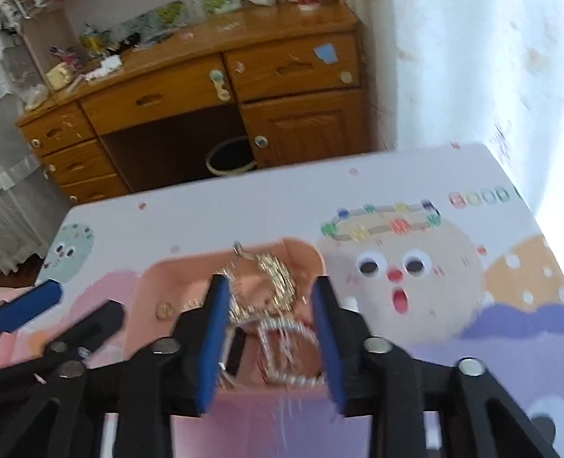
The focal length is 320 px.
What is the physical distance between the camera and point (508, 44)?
23.7 cm

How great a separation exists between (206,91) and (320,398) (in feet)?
2.575

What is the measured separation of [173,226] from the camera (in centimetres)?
39.0

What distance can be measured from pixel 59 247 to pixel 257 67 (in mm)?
615

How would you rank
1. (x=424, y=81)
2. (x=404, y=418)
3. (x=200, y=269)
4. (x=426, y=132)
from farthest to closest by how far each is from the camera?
1. (x=426, y=132)
2. (x=424, y=81)
3. (x=200, y=269)
4. (x=404, y=418)

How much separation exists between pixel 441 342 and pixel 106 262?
39.4 centimetres

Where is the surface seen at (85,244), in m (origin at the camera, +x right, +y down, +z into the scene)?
(-0.286, 0.027, 0.402)

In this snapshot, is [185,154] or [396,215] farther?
[185,154]

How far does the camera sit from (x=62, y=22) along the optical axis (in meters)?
0.932

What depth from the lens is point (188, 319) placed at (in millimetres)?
94

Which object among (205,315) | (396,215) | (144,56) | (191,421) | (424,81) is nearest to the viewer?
(205,315)

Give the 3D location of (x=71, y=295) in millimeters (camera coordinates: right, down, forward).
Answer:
(-274, 92, 346)

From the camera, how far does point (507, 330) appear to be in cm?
22.2

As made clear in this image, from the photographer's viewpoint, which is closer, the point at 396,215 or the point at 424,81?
the point at 396,215

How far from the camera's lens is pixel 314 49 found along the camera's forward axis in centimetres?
68.6

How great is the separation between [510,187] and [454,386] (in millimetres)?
361

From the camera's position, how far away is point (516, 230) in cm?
28.1

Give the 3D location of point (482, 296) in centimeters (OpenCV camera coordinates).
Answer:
(18.8, 6.6, 25.0)

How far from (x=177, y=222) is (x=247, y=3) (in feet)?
3.515

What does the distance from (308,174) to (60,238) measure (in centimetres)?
40.1

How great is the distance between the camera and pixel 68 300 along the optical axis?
34.0cm

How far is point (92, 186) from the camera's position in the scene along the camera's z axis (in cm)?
106.2
